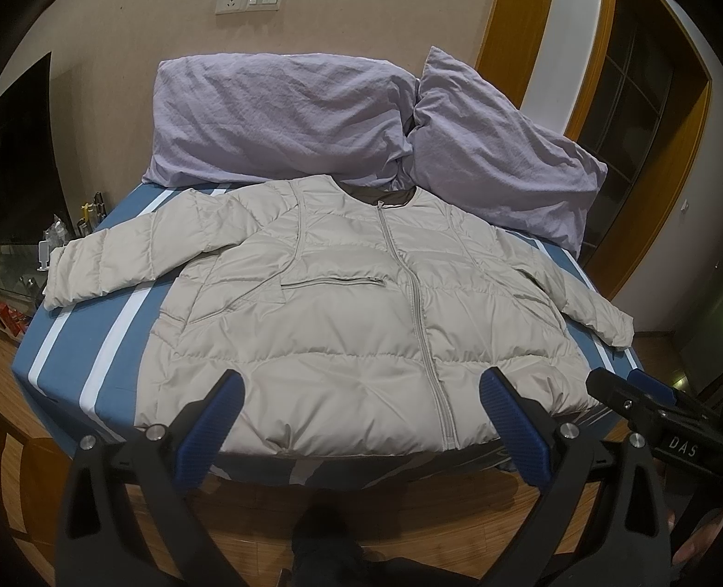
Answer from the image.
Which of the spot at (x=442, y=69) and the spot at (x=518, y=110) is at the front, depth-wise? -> spot at (x=442, y=69)
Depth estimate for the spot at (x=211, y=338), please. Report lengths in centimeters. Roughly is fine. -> 26
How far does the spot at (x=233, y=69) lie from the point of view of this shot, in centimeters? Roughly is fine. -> 42
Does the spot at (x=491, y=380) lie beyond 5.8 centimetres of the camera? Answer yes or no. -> yes
